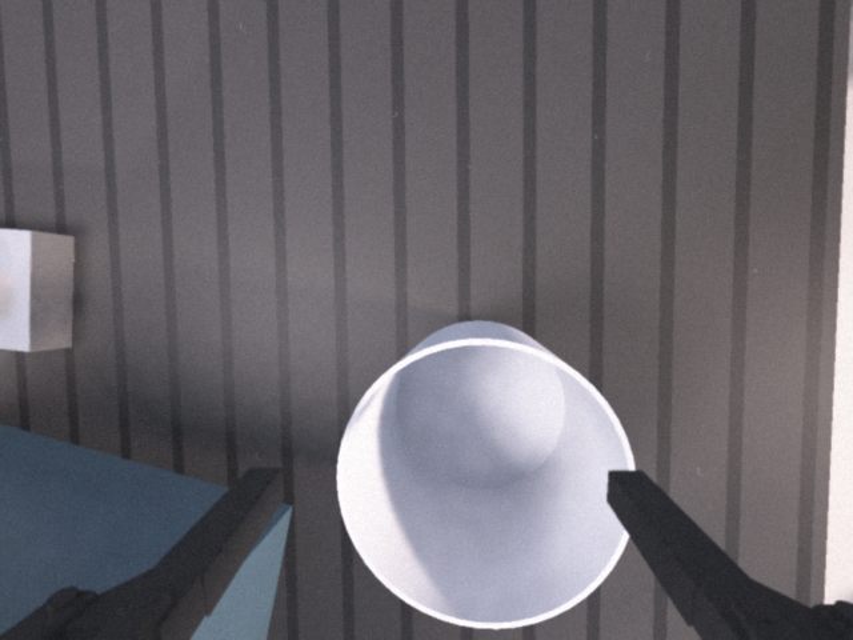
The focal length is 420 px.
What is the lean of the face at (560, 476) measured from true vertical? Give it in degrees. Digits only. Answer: 0
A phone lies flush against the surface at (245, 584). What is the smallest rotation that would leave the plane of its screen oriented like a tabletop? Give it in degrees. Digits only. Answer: 90
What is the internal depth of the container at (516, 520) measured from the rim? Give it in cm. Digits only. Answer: 10.7
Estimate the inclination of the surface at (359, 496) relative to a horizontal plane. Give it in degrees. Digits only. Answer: 90
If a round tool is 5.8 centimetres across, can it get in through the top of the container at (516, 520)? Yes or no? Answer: yes
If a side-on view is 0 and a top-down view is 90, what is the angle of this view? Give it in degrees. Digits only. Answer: 83
